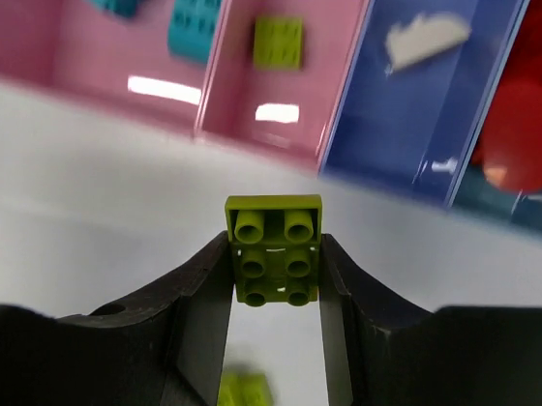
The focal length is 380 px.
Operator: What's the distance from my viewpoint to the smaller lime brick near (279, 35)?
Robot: ~26 cm.
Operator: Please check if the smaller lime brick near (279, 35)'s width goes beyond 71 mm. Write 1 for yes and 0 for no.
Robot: 0
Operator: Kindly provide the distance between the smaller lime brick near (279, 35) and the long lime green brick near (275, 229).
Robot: ~17 cm.
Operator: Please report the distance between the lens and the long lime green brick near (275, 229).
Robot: ~13 cm.
